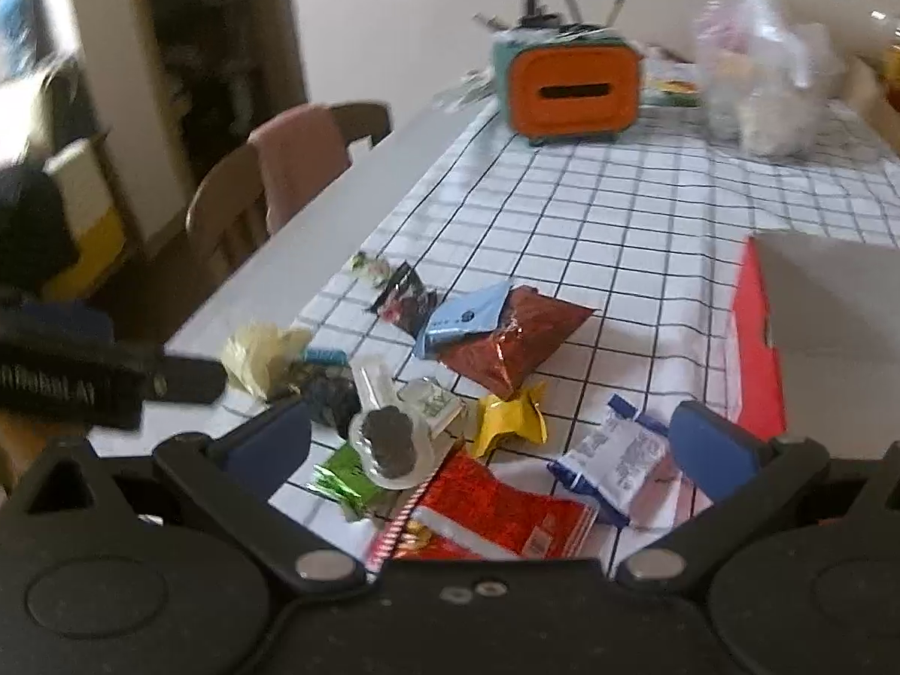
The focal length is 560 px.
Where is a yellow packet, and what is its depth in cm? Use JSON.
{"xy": [519, 415], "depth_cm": 36.9}
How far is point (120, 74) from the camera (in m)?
1.69
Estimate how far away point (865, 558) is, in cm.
5.0
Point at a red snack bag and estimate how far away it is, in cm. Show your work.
Position in the image: (536, 323)
Edges: (471, 378), (550, 297)
Apparent size = √((550 - 471)² + (378 - 297)²) = 113 px
True size ≈ 8.5 cm
Distance from the camera = focal length · true size / apparent size = 560 · 8.5 / 113 = 42.1 cm
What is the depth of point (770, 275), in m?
0.39
